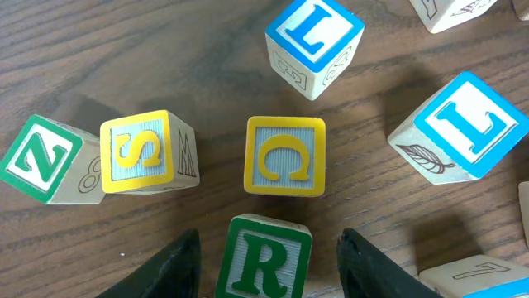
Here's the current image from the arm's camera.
Tell me the distance from the viewpoint to the green cube @ (269, 242). (in millimetres) No need to be exact. Tell me briefly. Around 96 millimetres.
Can I get the width of the yellow cube @ (285, 139), in millimetres? No need to be exact. Tell me briefly. 30 millimetres wide.
What's the depth to the yellow cube @ (285, 139), in millimetres? No need to be exact. Tell me briefly. About 102 millimetres from the camera.
Roughly how far is the green cube @ (269, 242) from the yellow cube @ (285, 139) in the actual scene, in millimetres? No need to be exact. Answer in a sentence. It comes to 38 millimetres.
